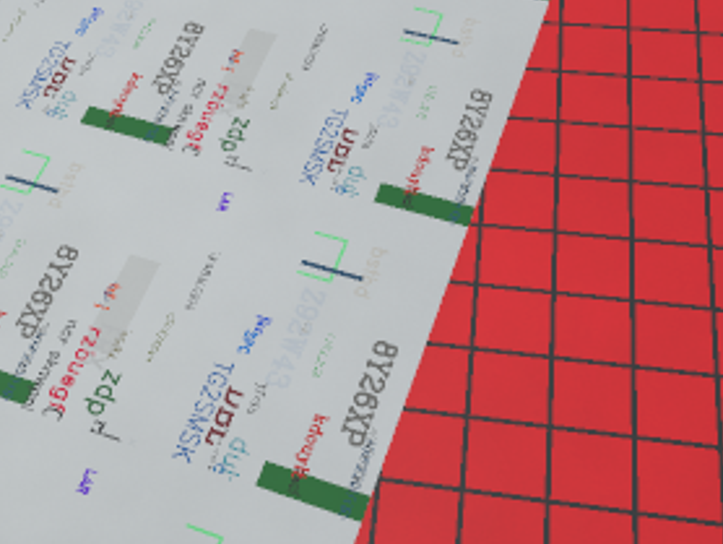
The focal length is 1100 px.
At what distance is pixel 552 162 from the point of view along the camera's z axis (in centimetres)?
24.5

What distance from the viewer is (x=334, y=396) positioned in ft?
0.690

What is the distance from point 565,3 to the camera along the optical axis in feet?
0.895

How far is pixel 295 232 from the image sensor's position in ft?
0.760

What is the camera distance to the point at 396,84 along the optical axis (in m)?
0.256

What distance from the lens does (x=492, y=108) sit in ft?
0.831

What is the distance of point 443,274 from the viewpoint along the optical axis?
227mm

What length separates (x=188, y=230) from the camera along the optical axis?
231mm
